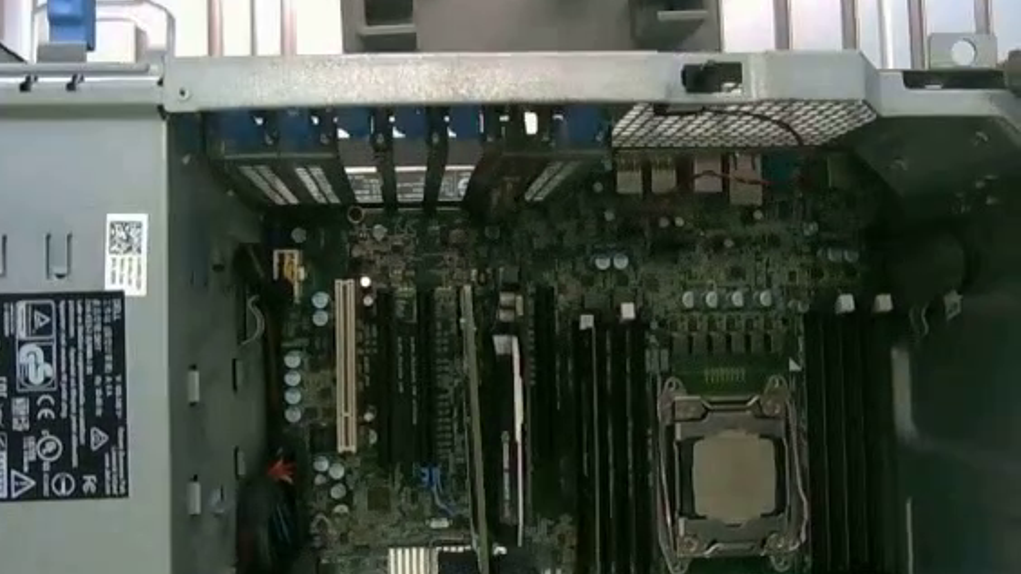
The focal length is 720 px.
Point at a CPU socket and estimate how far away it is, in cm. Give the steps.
Position in the image: (728, 468)
Edge pixels: (727, 399), (732, 556)
Span in pixels = sqrt((732 - 727)^2 + (556 - 399)^2) = 157 px
Physical span: about 8.1 cm
Depth = focal length * physical span / span in pixels = 720 * 8.1 / 157 = 37.1 cm
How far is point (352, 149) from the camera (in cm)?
26.7
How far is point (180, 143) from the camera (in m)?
0.235
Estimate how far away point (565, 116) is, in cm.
25.6
